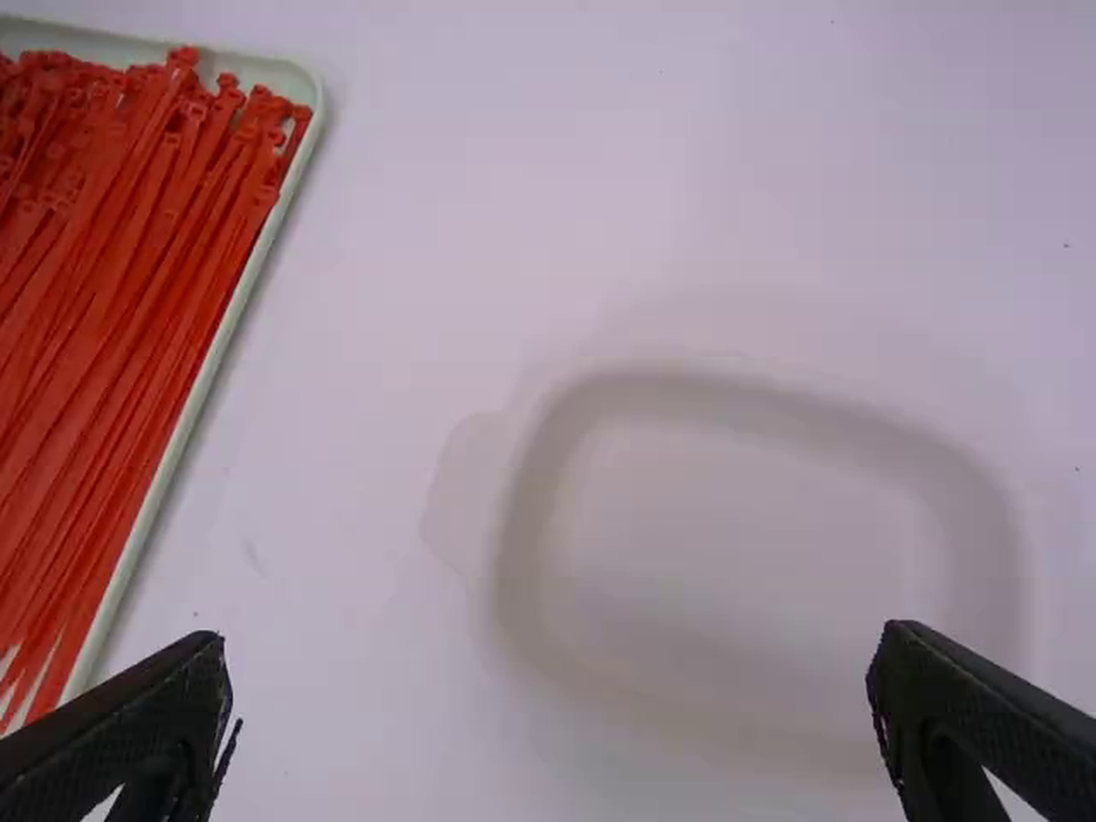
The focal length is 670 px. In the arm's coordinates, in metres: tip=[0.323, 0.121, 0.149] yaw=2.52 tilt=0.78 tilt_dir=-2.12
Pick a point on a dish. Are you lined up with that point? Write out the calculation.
Dish: at (756, 387)
Going straight down, the gripper lands at: (592, 651)
Offset right in the picture: about 0.075 m
Offset up in the picture: about 0.108 m
Picture right, in the arm's axes = (cos(yaw), sin(yaw)) = (cos(2.52), sin(2.52)) = (-0.813, 0.582)
Picture up, in the arm's axes = (-sin(yaw), cos(yaw)) = (-0.582, -0.813)
Move = offset right * picture right + offset up * picture up = 0.075 * (-0.813, 0.582) + 0.108 * (-0.582, -0.813) = (-0.124, -0.044) m
Target = tip + move = (0.323, 0.121) + (-0.124, -0.044) = (0.199, 0.077) m
Distance to move = sqrt((-0.124)^2 + (-0.044)^2) = 0.132 m
Lined up (within 0.02 m)? 0.132 >= 0.02, so no
